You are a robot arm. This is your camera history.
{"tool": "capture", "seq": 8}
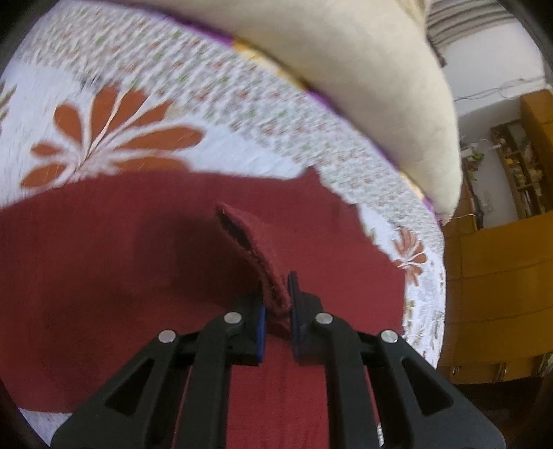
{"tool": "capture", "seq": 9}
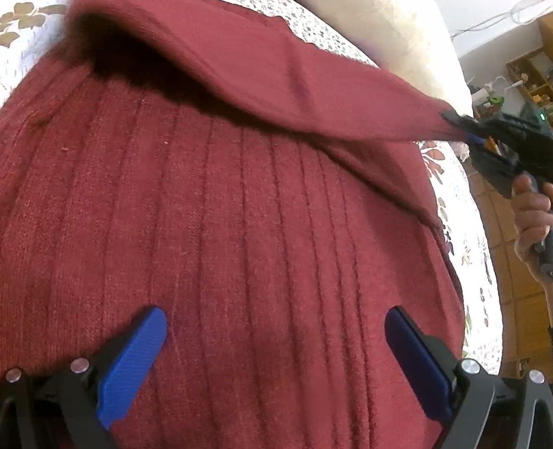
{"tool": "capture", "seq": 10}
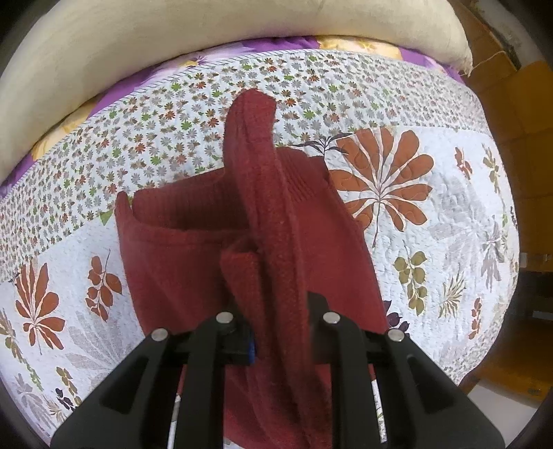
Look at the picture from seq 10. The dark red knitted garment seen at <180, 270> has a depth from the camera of eighteen centimetres.
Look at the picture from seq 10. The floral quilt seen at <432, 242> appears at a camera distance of twenty-four centimetres.
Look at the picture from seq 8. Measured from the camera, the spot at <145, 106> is fifteen centimetres away.
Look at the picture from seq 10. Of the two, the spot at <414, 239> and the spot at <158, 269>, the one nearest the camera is the spot at <158, 269>.
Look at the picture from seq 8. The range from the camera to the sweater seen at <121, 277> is twelve centimetres.
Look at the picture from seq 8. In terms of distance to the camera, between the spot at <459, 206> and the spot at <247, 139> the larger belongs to the spot at <459, 206>.
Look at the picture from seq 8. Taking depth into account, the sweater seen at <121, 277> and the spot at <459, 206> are two hundred seventeen centimetres apart.
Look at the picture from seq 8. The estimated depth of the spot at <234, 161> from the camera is twenty-one centimetres.
